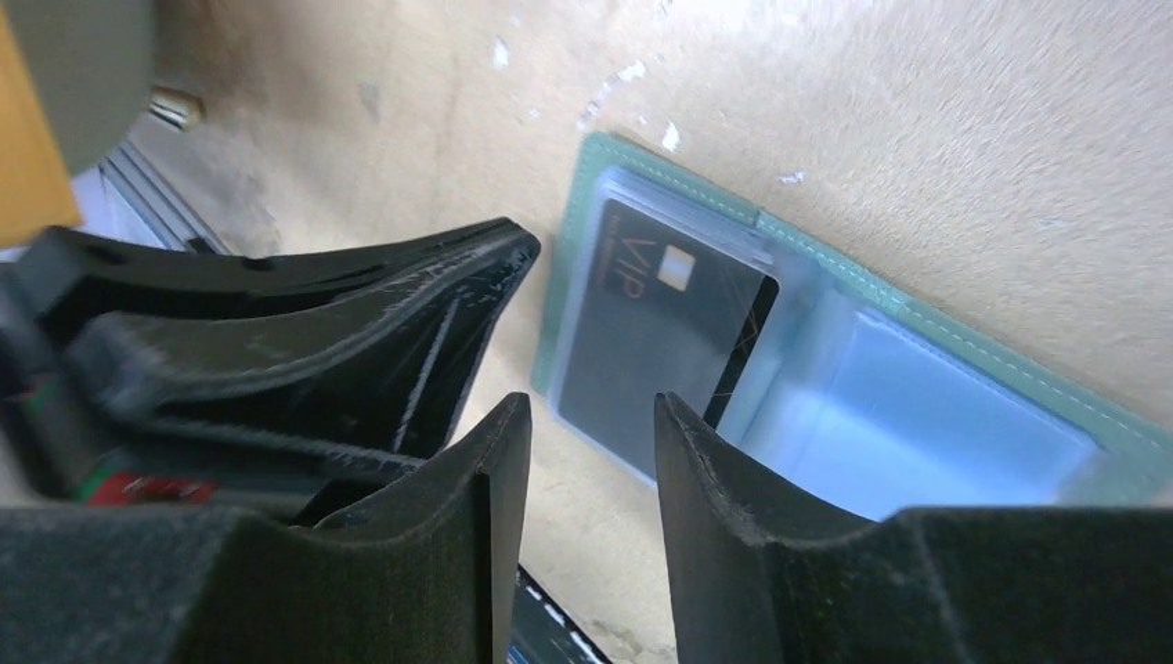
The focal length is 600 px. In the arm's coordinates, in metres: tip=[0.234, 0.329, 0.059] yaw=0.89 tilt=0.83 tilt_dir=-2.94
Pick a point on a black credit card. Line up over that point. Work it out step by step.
Black credit card: pixel (678, 300)
Going straight down, the gripper lands at: (670, 357)
Error right in the picture ~ 0.003 m
Error up in the picture ~ 0.018 m
Picture right, in the arm's axes = (cos(yaw), sin(yaw)) = (cos(0.89), sin(0.89)) = (0.629, 0.777)
Picture up, in the arm's axes = (-sin(yaw), cos(yaw)) = (-0.777, 0.629)
Move = error right * picture right + error up * picture up = 0.003 * (0.629, 0.777) + 0.018 * (-0.777, 0.629) = (-0.012, 0.014) m
Target = tip + move = (0.234, 0.329) + (-0.012, 0.014) = (0.222, 0.343) m
Distance to move = sqrt((-0.012)**2 + 0.014**2) = 0.018 m
Lined up before the move (within 0.02 m)? 0.018 < 0.02, so yes
